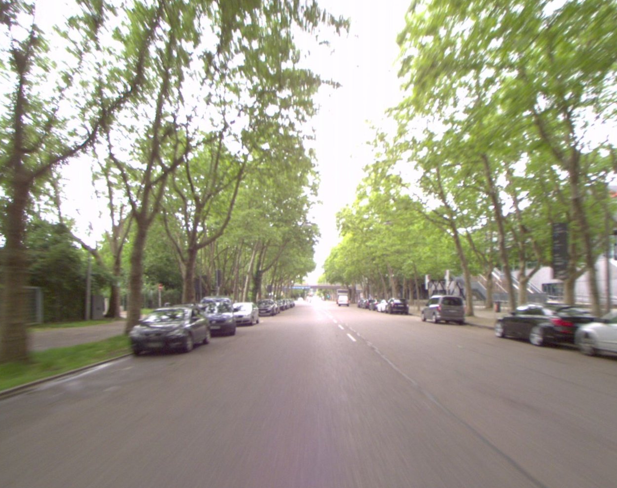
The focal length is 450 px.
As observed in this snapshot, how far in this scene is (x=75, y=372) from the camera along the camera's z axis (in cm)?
1025

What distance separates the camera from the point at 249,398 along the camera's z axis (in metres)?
7.33

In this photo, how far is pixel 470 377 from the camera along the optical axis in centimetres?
851

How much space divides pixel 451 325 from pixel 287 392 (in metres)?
19.0

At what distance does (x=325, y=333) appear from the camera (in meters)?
19.2

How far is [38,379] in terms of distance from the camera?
32.1 feet

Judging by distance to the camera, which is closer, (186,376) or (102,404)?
(102,404)

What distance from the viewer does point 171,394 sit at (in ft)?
26.0

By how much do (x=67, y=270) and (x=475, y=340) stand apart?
24.8 metres

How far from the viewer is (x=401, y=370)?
9.28m

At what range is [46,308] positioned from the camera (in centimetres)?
2662

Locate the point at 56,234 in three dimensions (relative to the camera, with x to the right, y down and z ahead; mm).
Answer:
(-17247, -587, 31062)

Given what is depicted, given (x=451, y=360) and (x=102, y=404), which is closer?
(x=102, y=404)

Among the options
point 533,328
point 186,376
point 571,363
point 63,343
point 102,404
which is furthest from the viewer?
point 63,343

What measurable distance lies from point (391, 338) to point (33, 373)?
1134 centimetres

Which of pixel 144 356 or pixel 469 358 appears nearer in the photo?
pixel 469 358

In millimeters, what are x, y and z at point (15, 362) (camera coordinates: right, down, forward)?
(-6749, 2738, 10104)

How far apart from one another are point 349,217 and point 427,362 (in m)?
48.0

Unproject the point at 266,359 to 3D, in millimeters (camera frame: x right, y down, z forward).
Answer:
(-1134, 3152, 11874)

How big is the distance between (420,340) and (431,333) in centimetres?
302

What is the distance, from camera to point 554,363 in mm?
10379

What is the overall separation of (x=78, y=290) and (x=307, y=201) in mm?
23157

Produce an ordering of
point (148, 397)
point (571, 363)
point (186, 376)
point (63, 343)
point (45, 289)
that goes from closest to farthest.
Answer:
1. point (148, 397)
2. point (186, 376)
3. point (571, 363)
4. point (63, 343)
5. point (45, 289)
